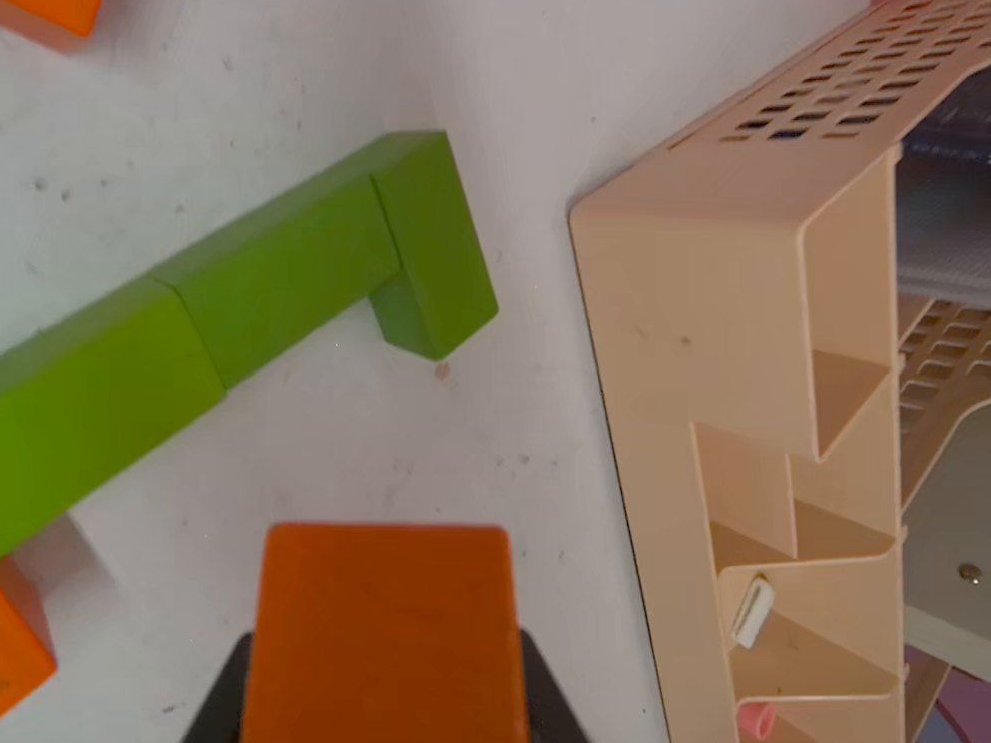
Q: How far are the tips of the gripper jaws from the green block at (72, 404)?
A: My estimate: 9.4cm.
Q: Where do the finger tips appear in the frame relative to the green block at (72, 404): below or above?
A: The finger tips appear below the green block at (72, 404) in the frame.
